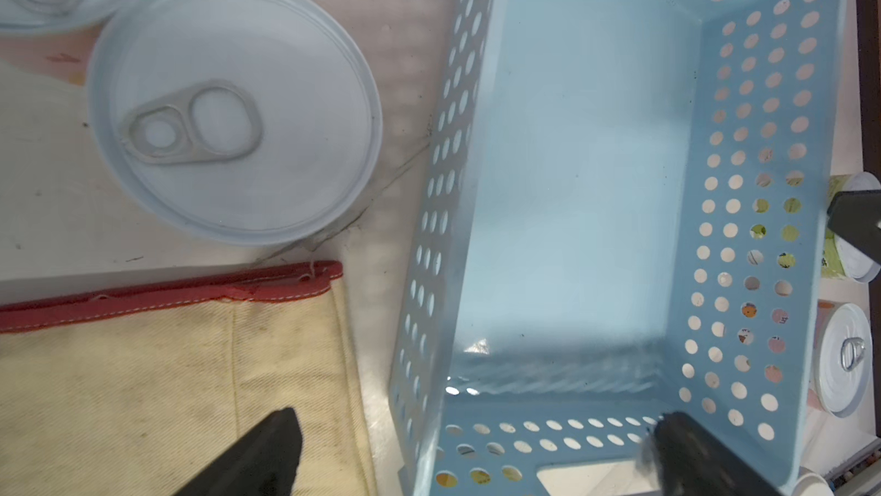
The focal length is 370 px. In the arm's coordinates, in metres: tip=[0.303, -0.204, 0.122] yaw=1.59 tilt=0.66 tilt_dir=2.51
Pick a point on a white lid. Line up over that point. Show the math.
White lid: pixel (228, 28)
Spot straight below the gripper: (425, 368)
Offset right in the picture ~ -0.063 m
Offset up in the picture ~ 0.104 m
Picture right, in the arm's axes = (cos(yaw), sin(yaw)) = (cos(1.59), sin(1.59)) = (-0.019, 1.000)
Picture up, in the arm's axes = (-sin(yaw), cos(yaw)) = (-1.000, -0.019)
Move = offset right * picture right + offset up * picture up = -0.063 * (-0.019, 1.000) + 0.104 * (-1.000, -0.019) = (-0.103, -0.065) m
New position = tip + move = (0.303, -0.204) + (-0.103, -0.065) = (0.200, -0.269) m
Length of the move = sqrt((-0.103)**2 + (-0.065)**2) = 0.122 m
Lined up before the move (within 0.02 m)? 0.122 >= 0.02, so no
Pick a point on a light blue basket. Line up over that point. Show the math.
Light blue basket: pixel (618, 258)
Spot straight below the gripper: (425, 368)
Offset right in the picture ~ 0.147 m
Offset up in the picture ~ 0.033 m
Picture right, in the arm's axes = (cos(yaw), sin(yaw)) = (cos(1.59), sin(1.59)) = (-0.019, 1.000)
Picture up, in the arm's axes = (-sin(yaw), cos(yaw)) = (-1.000, -0.019)
Move = offset right * picture right + offset up * picture up = 0.147 * (-0.019, 1.000) + 0.033 * (-1.000, -0.019) = (-0.036, 0.146) m
New position = tip + move = (0.303, -0.204) + (-0.036, 0.146) = (0.267, -0.058) m
Length of the move = sqrt((-0.036)**2 + 0.146**2) = 0.150 m
Lined up before the move (within 0.02 m)? 0.150 >= 0.02, so no
